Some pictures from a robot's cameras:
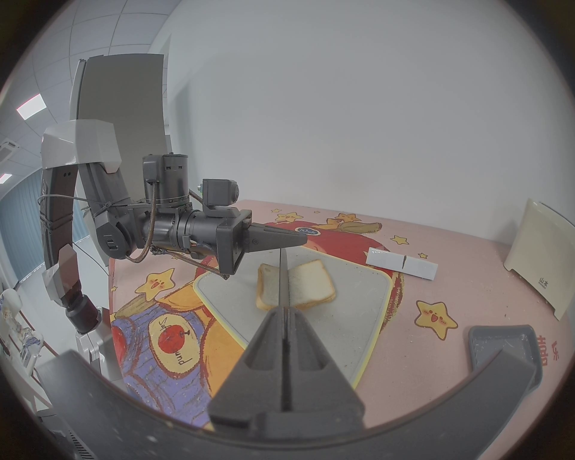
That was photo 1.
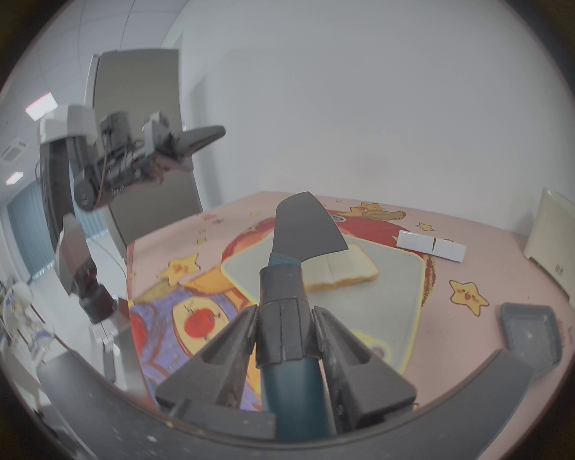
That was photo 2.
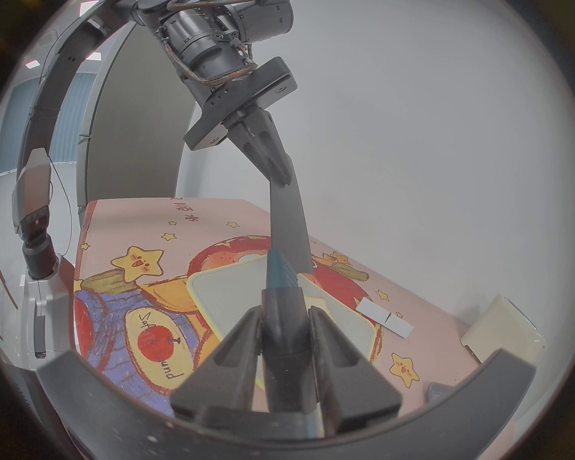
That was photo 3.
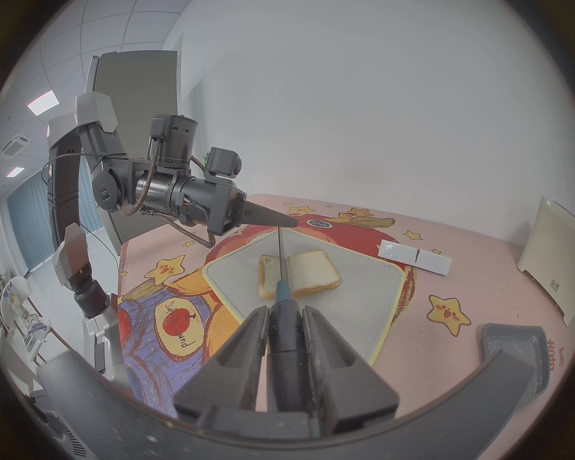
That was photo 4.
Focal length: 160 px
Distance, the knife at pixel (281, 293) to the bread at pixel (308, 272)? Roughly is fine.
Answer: My estimate is 11cm.
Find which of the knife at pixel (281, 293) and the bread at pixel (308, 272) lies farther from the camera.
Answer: The bread is the more distant one.
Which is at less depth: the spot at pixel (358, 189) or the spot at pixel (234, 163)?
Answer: The spot at pixel (234, 163) is in front.
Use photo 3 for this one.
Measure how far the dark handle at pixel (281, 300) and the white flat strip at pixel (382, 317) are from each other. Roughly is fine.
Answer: Somewhere around 26cm.
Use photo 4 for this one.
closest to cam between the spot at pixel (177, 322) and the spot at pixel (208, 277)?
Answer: The spot at pixel (177, 322) is closest.
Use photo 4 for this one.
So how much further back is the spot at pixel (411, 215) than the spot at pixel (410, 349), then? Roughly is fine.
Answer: Looks like 26cm.
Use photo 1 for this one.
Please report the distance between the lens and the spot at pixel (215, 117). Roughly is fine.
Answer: Roughly 66cm from the viewpoint.
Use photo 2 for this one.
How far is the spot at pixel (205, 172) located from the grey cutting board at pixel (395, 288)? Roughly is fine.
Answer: They're about 128cm apart.
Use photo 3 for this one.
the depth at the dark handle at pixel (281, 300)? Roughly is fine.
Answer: About 8cm.
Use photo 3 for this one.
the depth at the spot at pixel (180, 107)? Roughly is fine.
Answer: Roughly 57cm.
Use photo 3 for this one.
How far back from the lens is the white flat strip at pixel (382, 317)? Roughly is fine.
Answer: 23cm from the camera.
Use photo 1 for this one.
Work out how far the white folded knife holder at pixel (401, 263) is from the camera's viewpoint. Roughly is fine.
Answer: Its depth is about 21cm.
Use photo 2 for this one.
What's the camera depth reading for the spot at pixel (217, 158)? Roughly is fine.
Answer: It's roughly 90cm from the lens.
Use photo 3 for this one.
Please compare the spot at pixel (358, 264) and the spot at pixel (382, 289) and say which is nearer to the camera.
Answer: The nearer one is the spot at pixel (382, 289).
